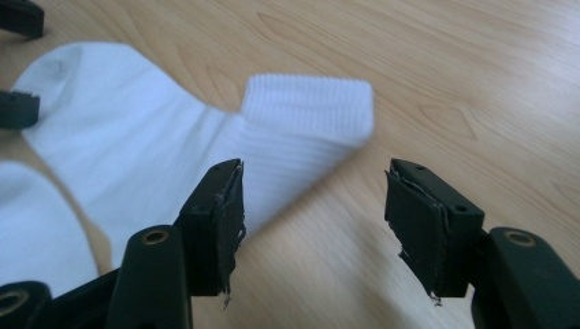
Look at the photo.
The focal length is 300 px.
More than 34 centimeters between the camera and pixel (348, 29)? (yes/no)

No.

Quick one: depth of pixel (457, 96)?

0.161 meters.

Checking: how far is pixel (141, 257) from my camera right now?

0.062 meters.

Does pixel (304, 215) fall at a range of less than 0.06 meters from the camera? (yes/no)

No.

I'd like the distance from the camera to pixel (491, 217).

0.131 meters.

